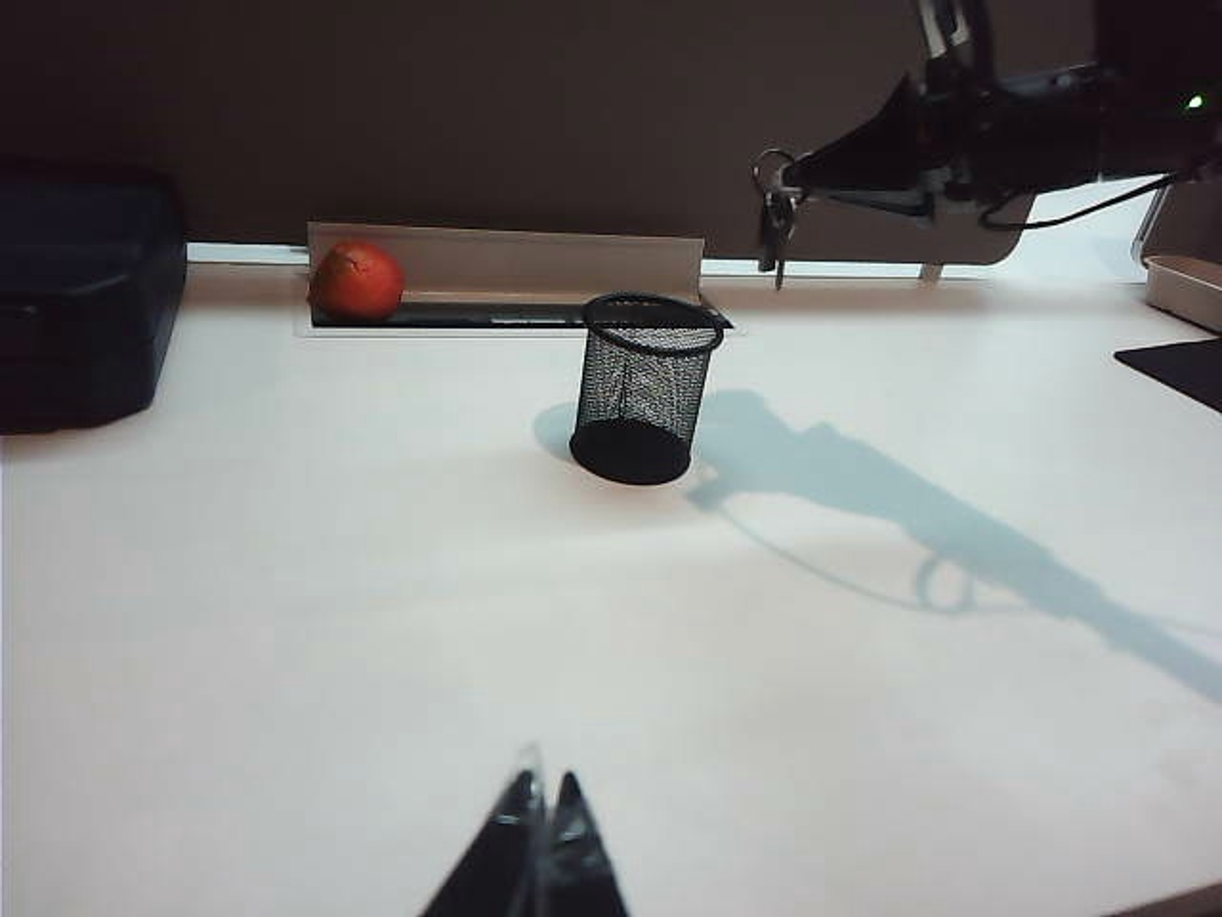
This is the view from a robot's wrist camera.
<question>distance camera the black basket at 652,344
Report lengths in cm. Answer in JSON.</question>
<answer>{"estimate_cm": 53.3}</answer>
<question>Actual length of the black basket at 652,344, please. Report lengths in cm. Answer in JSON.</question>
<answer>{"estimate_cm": 12.3}</answer>
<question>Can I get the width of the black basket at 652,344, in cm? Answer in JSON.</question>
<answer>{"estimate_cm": 7.9}</answer>
